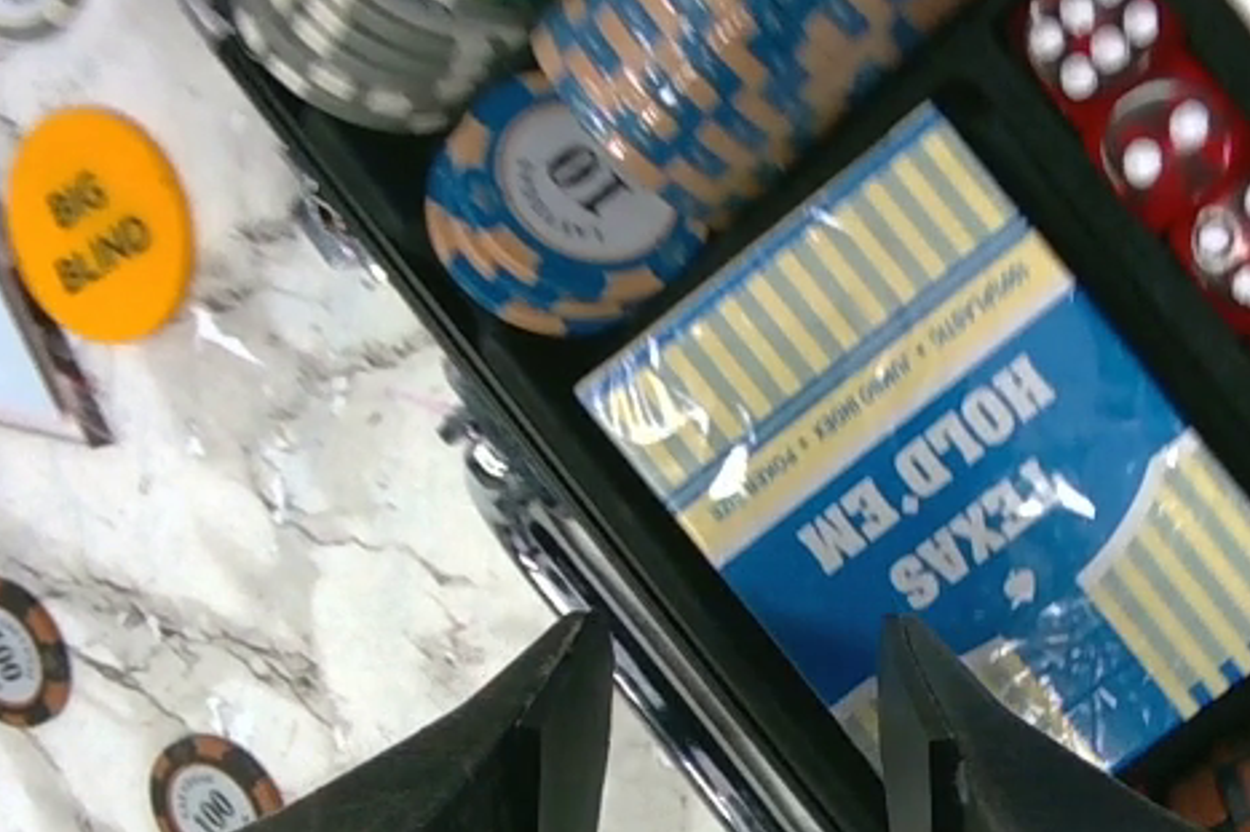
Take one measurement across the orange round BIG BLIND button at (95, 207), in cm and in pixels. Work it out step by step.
Physical size ~ 4.8 cm
Edge pixels: (69, 111), (132, 338)
Size in pixels = sqrt((132 - 69)**2 + (338 - 111)**2) = 236 px
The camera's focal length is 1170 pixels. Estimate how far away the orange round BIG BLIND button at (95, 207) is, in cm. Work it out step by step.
Depth = focal length * physical size / size in pixels = 1170 * 4.8 / 236 = 23.8 cm
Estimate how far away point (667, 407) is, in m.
0.166
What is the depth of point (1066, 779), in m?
0.090
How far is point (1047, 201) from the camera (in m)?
0.163
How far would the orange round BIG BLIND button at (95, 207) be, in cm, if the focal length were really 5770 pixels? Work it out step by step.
Depth = focal length * physical size / size in pixels = 5770 * 4.8 / 236 = 117.4 cm
